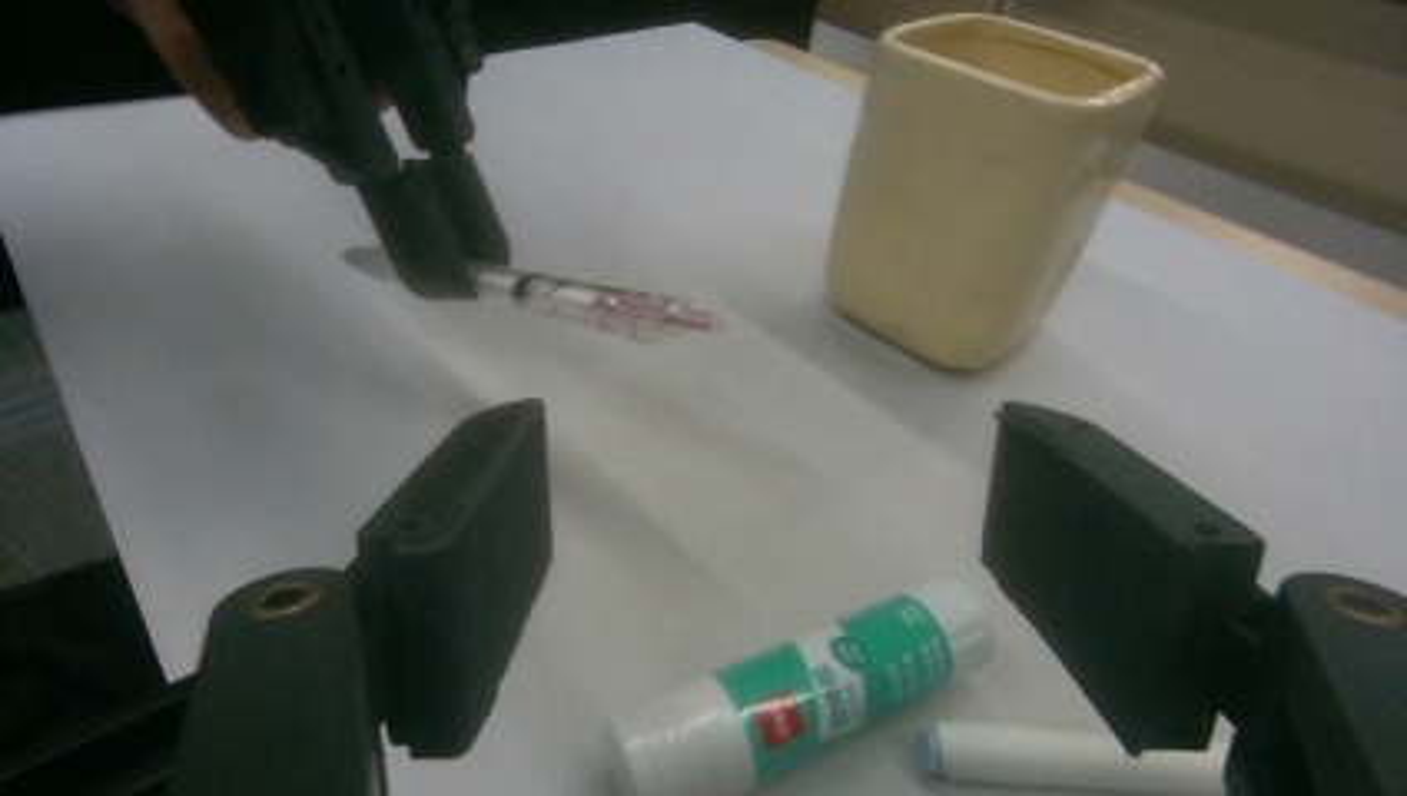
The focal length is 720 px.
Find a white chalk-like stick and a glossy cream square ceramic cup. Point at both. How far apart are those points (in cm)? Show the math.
White chalk-like stick: pixel (970, 754), depth ≈ 16.7 cm
Glossy cream square ceramic cup: pixel (1010, 107), depth ≈ 22.1 cm
Difference across the image ≈ 17.6 cm
Depth difference = 22.1 - 16.7 = 5.4 cm
Distance = √(difference across the image² + depth difference²) = √(17.6² + 5.4²) = 18.4 cm
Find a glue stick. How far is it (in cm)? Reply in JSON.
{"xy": [731, 731], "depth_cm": 15.3}
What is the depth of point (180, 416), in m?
0.23
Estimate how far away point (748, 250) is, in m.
0.35
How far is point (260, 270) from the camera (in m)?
0.29
